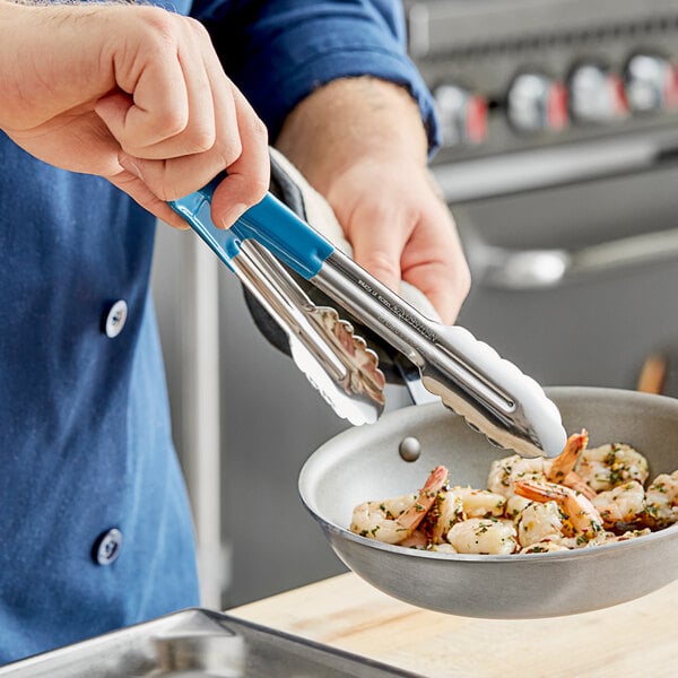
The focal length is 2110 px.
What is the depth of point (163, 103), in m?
0.90
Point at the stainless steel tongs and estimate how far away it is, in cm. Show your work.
Position in the image: (400, 327)
Opposite edges: (203, 188), (563, 442)
Apparent span = sqrt((563 - 203)**2 + (442 - 188)**2) = 441 px
Real span ~ 20.7 cm
Distance = focal length * real span / apparent span = 2110 * 20.7 / 441 = 99.0 cm
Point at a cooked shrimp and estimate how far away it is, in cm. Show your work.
Position in the image: (541, 469)
Opposite edges: (487, 479), (576, 461)
Apparent span = sqrt((576 - 487)**2 + (479 - 461)**2) = 91 px
Real span ~ 4.8 cm
Distance = focal length * real span / apparent span = 2110 * 4.8 / 91 = 111.3 cm
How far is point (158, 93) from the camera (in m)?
0.90
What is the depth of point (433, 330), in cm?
99.4
